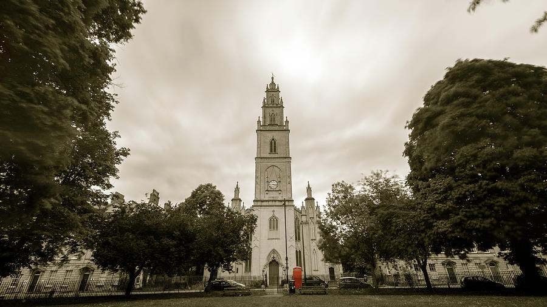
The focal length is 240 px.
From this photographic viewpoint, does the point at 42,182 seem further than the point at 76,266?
No

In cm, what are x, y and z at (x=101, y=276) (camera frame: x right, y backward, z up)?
(-2166, -2988, -1553)

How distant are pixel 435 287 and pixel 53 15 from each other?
30100 millimetres

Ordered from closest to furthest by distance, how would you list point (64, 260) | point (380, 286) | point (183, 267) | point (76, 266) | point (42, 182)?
1. point (42, 182)
2. point (64, 260)
3. point (183, 267)
4. point (380, 286)
5. point (76, 266)

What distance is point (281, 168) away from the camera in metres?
37.7

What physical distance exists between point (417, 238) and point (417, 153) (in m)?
5.69

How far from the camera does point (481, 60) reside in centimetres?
1379

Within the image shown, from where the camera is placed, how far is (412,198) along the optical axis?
17594 mm

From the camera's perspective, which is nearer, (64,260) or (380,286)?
(64,260)

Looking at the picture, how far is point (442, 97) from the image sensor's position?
45.5 feet

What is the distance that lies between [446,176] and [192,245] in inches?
779

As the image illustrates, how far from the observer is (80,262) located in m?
31.6

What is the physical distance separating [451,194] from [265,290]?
1729cm

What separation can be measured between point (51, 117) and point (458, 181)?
1837 centimetres

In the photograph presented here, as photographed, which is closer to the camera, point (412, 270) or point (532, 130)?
point (532, 130)

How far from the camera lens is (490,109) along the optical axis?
11977 mm

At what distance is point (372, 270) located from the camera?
20000 mm

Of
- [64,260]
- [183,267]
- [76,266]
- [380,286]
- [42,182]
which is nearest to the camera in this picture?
[42,182]

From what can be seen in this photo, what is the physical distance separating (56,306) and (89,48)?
15091 millimetres

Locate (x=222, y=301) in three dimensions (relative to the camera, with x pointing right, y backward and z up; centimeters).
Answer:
(-308, -1438, -902)

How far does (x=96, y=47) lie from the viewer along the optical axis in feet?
28.9

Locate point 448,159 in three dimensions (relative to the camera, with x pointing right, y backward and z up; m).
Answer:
(10.42, -14.07, -0.34)

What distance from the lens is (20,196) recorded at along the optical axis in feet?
30.5
